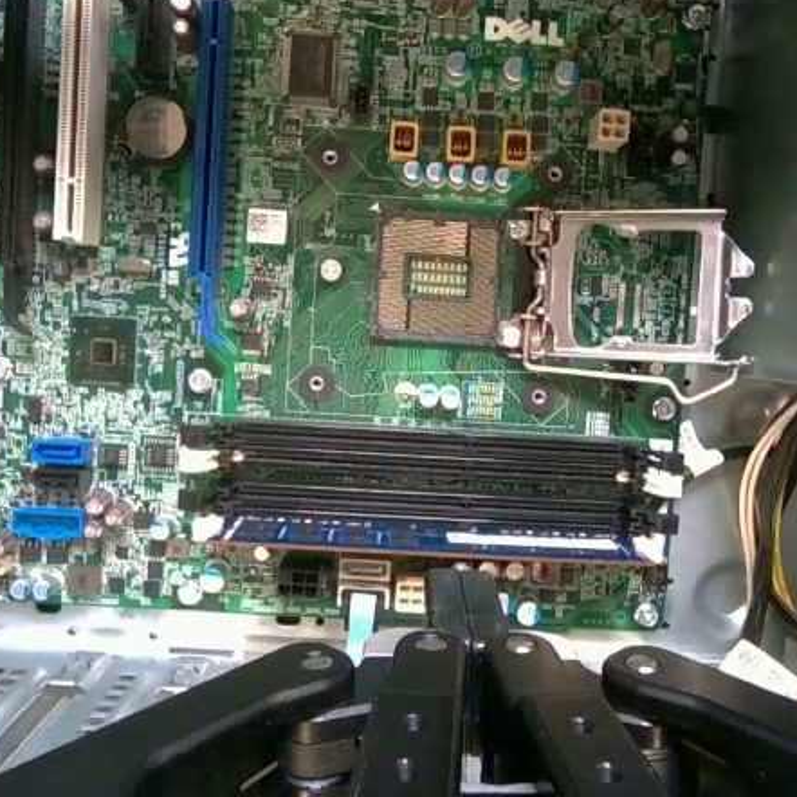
Input: Determine whether the open processor socket is narrower than 92 mm. Return a boolean.
Output: true
Input: how far away is the ram from the camera in this shot
Output: Depth: 231 mm.
Input: Distance between the open processor socket at (433, 276) and the ram at (426, 536) please
Output: Approximately 86 mm.
